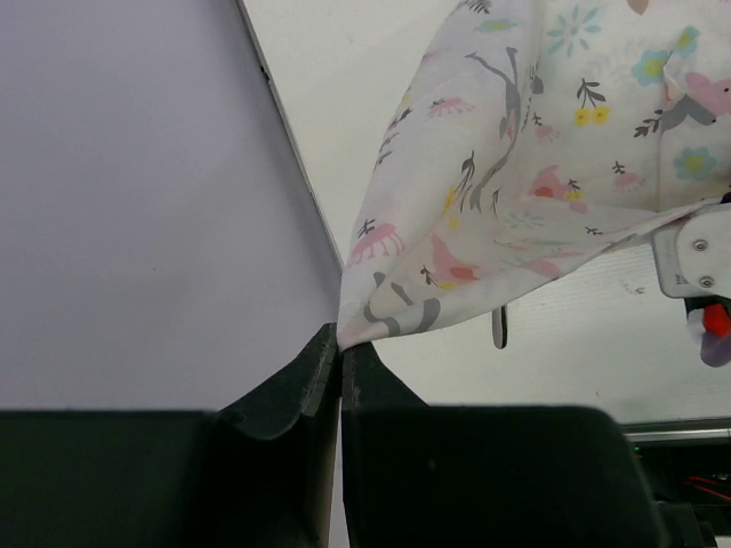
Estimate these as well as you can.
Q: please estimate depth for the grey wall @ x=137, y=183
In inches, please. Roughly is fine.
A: 14 in
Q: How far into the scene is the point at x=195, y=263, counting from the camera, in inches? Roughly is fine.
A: 16 in
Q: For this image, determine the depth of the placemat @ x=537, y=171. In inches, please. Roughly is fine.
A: 13 in
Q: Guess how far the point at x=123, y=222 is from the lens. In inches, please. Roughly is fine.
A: 14 in
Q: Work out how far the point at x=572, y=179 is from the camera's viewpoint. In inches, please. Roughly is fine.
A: 13 in
